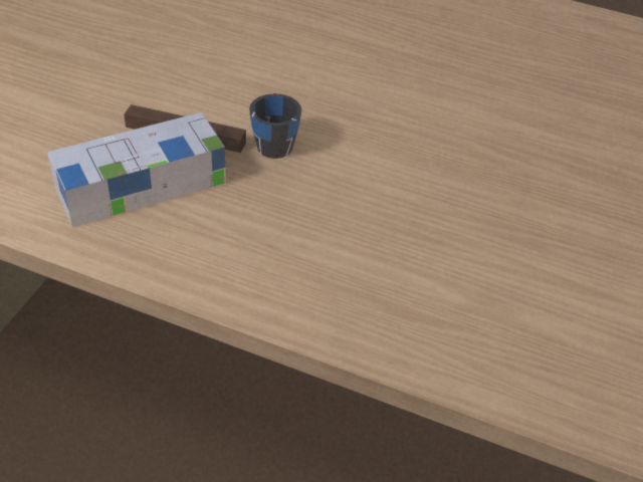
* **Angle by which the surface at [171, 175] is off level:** 90°
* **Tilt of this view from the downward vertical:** 45°
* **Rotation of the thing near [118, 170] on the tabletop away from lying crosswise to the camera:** 27°
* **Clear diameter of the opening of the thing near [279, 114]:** 1.9 inches
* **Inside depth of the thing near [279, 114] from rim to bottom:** 1.8 inches
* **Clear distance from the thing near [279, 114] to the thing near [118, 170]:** 1.9 inches
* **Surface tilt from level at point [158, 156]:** 0°
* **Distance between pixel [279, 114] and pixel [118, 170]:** 8.3 inches
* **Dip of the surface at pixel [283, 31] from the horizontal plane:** 0°
